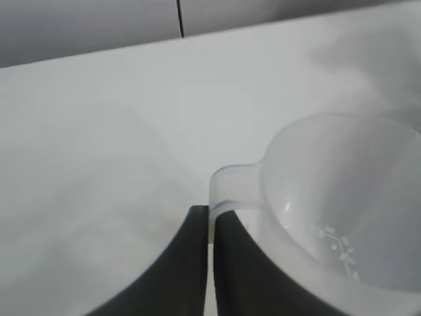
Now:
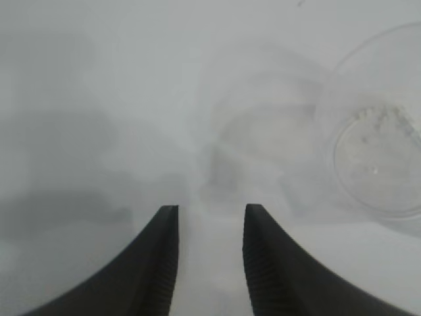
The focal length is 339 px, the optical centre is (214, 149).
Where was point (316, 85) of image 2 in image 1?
[188, 192]
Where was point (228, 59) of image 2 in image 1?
[123, 166]
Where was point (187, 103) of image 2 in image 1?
[85, 199]
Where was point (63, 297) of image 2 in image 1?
on the gripper
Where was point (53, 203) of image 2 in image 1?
out of view
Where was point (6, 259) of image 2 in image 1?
out of view
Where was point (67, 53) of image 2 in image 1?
out of view
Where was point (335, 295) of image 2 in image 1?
on the gripper
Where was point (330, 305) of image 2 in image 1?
on the gripper
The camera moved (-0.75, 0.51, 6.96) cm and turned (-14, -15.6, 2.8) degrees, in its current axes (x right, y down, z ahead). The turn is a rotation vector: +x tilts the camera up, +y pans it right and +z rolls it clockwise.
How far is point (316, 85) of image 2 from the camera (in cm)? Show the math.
Match in image 1: (188, 192)
Lens distortion: small
Without the rotation = (188, 192) rotated by (14, 15.6, -2.8) degrees = (282, 107)
Disparity in x = 282 - 316 = -34 px
Pixels from centre = 282 - 214 = 68 px
Depth = (focal length * move right - pixels from centre * move ahead) / disparity = (339 * (-0.75) - 68 * 6.96) / (-34) = (-254.25 - 473.28) / (-34) = -727.53 / (-34) = 21.4 cm
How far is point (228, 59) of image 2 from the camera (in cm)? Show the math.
Match in image 1: (123, 166)
Lens distortion: small
Without the rotation = (123, 166) rotated by (14, 15.6, -2.8) degrees = (216, 85)
Disparity in y = 85 - 59 = 26 px
Pixels from centre = 85 - 149 = -64 px
Depth = (focal length * move down - pixels from centre * move ahead) / disparity = (339 * 0.51 - (-64) * 6.96) / 26 = (172.89 - (-445.44)) / 26 = 618.33 / 26 = 23.8 cm
